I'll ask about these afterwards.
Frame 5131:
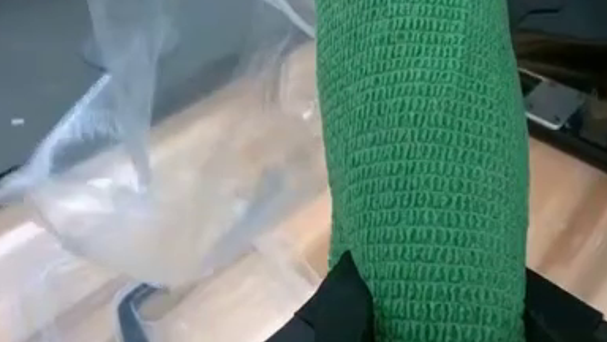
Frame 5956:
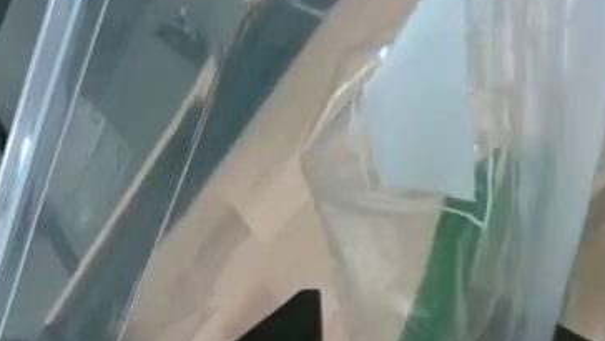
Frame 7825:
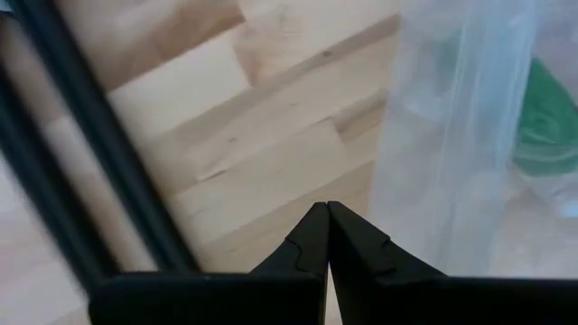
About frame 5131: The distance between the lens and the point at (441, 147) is 82 millimeters.
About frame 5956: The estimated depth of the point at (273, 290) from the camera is 279 millimeters.
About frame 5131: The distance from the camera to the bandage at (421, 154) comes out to 82 millimeters.
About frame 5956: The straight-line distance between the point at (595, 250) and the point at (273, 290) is 155 millimeters.
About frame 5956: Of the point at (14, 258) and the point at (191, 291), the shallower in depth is the point at (14, 258).
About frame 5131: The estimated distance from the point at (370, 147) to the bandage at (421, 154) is 9 millimeters.
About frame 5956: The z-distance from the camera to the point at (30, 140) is 158 millimeters.
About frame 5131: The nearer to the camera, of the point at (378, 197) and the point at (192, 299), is the point at (378, 197).
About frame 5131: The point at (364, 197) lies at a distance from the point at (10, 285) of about 416 millimeters.
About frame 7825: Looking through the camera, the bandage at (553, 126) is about 225 millimeters away.
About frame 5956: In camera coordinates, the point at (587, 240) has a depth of 200 millimeters.
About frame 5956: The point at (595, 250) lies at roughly 197 millimeters from the camera.
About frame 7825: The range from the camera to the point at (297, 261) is 63 millimeters.
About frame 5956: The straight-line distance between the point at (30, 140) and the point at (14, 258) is 39 millimeters.
